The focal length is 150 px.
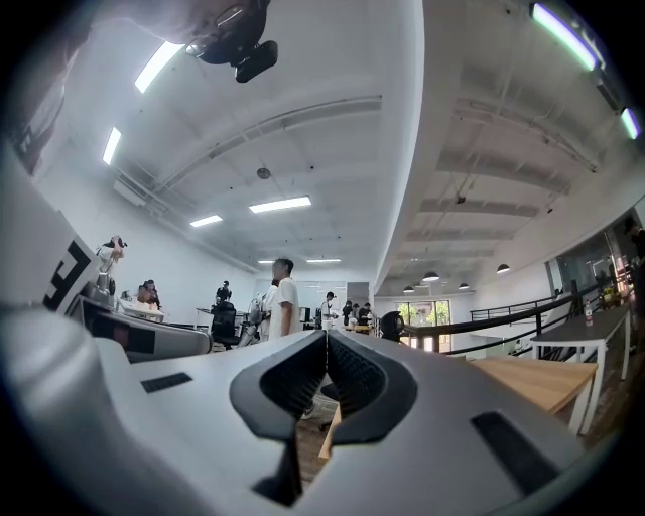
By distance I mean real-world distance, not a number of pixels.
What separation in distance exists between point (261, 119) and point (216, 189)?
255.2cm

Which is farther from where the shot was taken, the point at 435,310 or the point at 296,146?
the point at 435,310

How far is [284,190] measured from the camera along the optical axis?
3458 mm

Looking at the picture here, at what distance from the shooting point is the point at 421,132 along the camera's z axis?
0.712m

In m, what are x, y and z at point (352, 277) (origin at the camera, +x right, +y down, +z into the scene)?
(1.165, 0.909, 6.311)

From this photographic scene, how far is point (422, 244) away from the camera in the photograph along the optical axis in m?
5.222

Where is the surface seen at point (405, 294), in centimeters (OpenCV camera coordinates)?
(368.6, 176.2, 633.7)

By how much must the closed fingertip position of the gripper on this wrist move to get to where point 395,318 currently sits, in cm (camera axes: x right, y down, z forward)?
(59.5, 46.9, 103.7)

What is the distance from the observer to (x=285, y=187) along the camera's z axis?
3.369 metres

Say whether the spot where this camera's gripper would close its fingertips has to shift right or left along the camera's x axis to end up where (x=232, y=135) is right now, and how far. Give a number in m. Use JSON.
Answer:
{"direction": "left", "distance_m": 1.495}

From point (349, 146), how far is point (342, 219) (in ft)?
7.502

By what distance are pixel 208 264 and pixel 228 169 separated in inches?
152.20

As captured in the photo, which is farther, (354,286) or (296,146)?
(354,286)

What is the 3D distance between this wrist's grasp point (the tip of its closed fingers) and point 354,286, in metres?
6.340

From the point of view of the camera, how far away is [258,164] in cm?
270.5

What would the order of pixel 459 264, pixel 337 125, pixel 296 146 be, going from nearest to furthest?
pixel 337 125 → pixel 296 146 → pixel 459 264

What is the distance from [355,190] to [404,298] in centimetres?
519.6

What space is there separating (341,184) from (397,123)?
2.115 meters

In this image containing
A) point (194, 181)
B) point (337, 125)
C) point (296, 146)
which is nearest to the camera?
point (337, 125)

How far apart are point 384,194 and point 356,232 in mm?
1908

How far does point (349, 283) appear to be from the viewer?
20.605 feet

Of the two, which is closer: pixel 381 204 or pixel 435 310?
pixel 381 204

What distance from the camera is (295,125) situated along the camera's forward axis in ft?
5.896

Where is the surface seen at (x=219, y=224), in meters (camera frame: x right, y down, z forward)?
(-3.848, -1.166, 4.845)

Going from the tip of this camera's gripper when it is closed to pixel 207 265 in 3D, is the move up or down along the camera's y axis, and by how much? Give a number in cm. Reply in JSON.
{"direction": "down", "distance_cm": 30.3}

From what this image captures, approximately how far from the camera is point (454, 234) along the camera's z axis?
455.5cm

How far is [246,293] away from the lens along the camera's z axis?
6.169 m
